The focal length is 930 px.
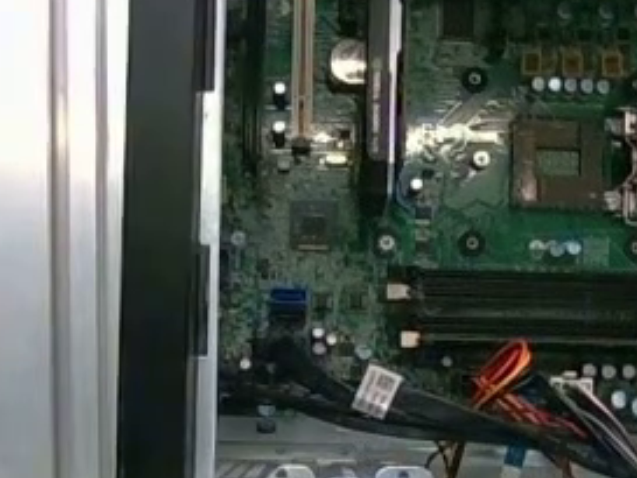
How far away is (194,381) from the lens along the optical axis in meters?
0.262

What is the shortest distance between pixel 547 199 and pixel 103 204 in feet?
0.674

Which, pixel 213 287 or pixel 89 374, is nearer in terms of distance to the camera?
pixel 213 287

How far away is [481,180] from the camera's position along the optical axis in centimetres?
42.8

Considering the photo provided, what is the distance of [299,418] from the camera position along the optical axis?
1.372ft

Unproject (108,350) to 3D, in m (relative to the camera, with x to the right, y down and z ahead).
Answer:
(-0.099, 0.053, 0.435)

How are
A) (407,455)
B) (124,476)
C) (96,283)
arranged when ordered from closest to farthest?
(124,476) < (407,455) < (96,283)

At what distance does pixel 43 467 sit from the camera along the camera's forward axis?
1.384ft

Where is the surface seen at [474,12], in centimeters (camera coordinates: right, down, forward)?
(7.1, -10.2, 44.1)

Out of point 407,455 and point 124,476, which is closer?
point 124,476

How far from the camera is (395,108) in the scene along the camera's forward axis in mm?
362

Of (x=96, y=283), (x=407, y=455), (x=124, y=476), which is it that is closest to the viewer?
(x=124, y=476)

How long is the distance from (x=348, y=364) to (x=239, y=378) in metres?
0.055

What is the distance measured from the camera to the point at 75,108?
1.478ft

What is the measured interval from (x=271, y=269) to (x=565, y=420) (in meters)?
0.145

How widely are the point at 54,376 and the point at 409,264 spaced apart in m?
0.173

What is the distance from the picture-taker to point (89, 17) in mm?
458

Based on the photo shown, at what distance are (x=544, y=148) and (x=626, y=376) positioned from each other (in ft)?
0.358

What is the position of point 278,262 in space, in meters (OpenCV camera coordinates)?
(-0.018, 0.011, 0.420)

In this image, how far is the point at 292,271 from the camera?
41.9 centimetres

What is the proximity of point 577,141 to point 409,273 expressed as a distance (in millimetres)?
101

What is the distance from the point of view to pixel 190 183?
0.870ft

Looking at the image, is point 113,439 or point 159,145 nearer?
point 159,145
